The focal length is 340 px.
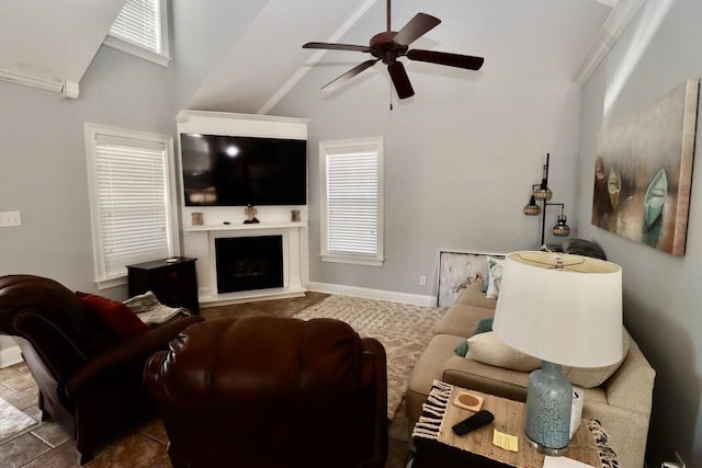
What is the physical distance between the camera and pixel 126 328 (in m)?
1.96

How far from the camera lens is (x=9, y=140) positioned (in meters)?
2.90

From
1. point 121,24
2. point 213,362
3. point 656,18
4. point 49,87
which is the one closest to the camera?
point 213,362

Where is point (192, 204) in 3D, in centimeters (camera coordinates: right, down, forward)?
(-198, -37, 426)

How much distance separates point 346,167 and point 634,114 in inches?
124

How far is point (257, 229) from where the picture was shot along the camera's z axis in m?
4.62

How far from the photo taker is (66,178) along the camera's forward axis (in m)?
3.30

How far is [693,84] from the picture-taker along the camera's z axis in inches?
56.9

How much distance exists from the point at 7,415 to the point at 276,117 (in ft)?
12.5

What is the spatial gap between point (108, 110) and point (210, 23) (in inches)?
57.1

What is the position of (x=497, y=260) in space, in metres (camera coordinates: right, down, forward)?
(1.43, 0.26, 3.33)

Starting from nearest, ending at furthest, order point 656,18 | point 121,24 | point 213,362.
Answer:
1. point 213,362
2. point 656,18
3. point 121,24

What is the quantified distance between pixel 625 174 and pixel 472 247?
2.07 m

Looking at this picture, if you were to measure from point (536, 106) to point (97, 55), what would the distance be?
4.59 m

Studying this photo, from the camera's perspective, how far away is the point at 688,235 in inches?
57.8

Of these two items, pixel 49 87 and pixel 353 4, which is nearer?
pixel 49 87

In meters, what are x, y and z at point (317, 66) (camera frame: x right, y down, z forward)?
(-0.45, -2.27, 4.60)

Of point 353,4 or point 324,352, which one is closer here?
point 324,352

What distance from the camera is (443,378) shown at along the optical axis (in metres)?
1.67

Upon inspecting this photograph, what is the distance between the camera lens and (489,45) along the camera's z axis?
12.4 feet

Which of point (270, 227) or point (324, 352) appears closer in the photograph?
point (324, 352)

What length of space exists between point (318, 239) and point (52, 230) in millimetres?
2912

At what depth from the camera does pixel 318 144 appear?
15.5 feet
